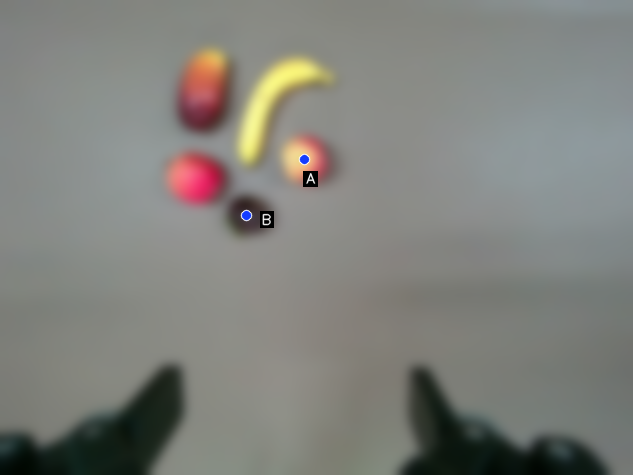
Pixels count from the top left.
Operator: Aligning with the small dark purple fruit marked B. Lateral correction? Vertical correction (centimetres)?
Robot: Left by 10.1 centimeters; up by 6.5 centimeters
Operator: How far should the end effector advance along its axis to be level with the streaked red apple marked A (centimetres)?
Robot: 40.5 centimeters
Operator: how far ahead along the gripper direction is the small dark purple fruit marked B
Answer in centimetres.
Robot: 42.4 centimeters
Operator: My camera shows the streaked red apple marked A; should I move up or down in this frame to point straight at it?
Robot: Up
